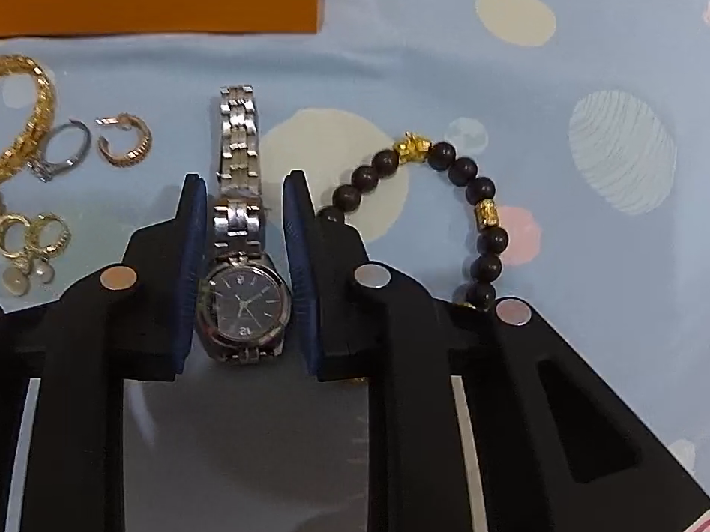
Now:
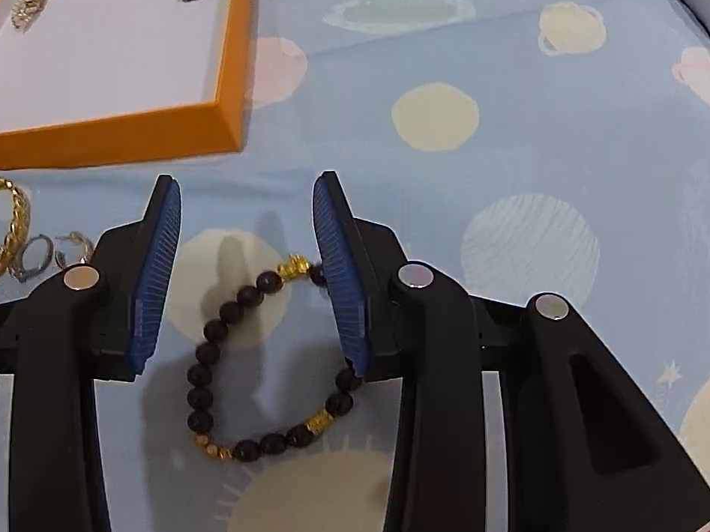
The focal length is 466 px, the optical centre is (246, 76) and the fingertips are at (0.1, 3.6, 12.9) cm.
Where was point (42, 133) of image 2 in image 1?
out of view
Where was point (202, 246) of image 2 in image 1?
[297, 127]
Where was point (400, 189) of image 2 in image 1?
[497, 74]
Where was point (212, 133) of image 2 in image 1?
[292, 7]
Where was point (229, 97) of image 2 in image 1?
out of view
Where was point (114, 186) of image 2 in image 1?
[171, 64]
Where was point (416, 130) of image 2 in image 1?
[500, 25]
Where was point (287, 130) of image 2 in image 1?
[370, 12]
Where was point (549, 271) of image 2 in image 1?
[640, 162]
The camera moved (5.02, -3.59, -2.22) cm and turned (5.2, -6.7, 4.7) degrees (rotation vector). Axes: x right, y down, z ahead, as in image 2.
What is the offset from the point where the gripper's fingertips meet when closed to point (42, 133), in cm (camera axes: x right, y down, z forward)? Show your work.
Match in image 1: out of view, so can't triangulate
Depth by eye ≈ 18.4 cm
Right of the camera ≈ -8.7 cm
Down from the camera ≈ 2.4 cm
From the fingertips = (right, down, depth) - fingertips = (-8.7, 2.4, 18.4) - (0.1, 3.6, 12.9) = (-8.8, -1.2, 5.5) cm
Would closing now pinch that exact spot? no
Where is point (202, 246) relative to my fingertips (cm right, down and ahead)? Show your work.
Match in image 1: (297, 127)
Lens distortion: small
Without the rotation = (297, 127) rotated by (-5.2, 6.7, -4.7) degrees = (360, 165)
Disparity in x = 360 - 202 = 158 px
Pixels from centre = 360 - 246 = 114 px
Depth = (focal length · move right - pixels from centre · move ahead) / disparity = (466 · 5.02 - 114 · (-2.22)) / 158 = (2339.32 - (-253.08)) / 158 = 2592.4 / 158 = 16.4 cm
Right of the camera ≈ -1.7 cm
Down from the camera ≈ 6.3 cm
From the fingertips = (right, down, depth) - fingertips = (-1.7, 6.3, 16.4) - (0.1, 3.6, 12.9) = (-1.8, 2.7, 3.5) cm
Would closing now pinch that exact spot? no
